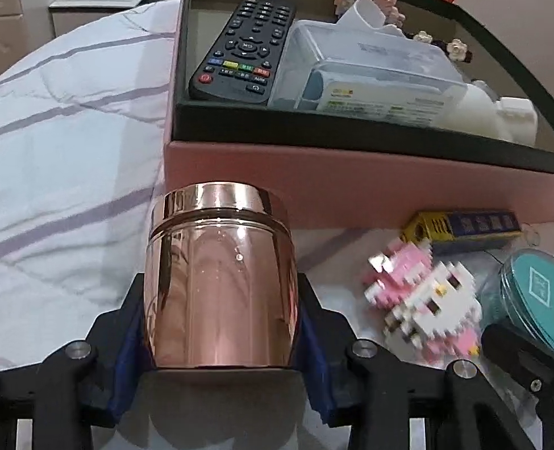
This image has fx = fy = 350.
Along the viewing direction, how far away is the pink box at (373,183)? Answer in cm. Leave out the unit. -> 12.9
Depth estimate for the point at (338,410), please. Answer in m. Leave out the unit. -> 0.068
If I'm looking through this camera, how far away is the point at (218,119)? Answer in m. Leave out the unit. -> 0.098
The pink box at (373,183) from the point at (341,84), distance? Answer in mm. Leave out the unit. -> 41
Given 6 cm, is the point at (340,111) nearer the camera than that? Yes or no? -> no
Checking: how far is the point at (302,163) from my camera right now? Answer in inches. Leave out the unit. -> 4.5
